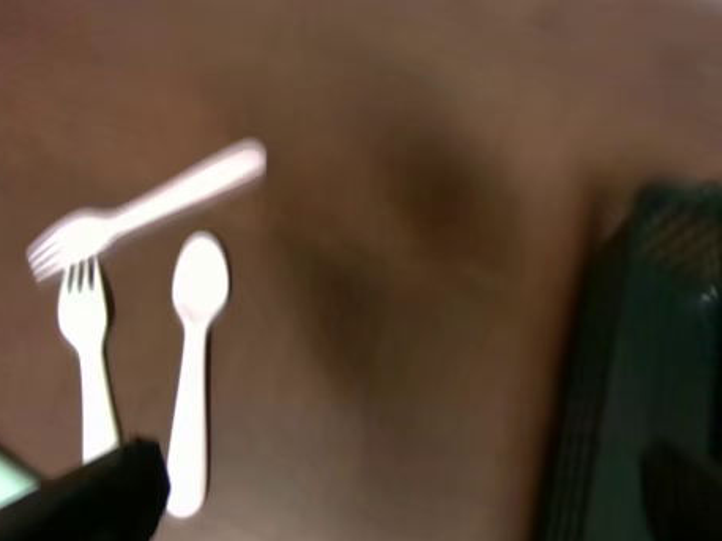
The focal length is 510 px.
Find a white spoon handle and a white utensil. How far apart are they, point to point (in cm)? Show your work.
White spoon handle: pixel (189, 439), depth ≈ 29.8 cm
White utensil: pixel (202, 273), depth ≈ 32.5 cm
Difference in the image plane ≈ 9.7 cm
Depth difference = 32.5 − 29.8 = 2.7 cm
Distance = √(difference in the image plane² + depth difference²) = √(9.7² + 2.7²) = 10.1 cm
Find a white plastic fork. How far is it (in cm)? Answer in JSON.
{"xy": [81, 297], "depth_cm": 31.0}
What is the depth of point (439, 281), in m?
0.348
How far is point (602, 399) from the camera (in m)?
0.268
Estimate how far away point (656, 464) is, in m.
0.089
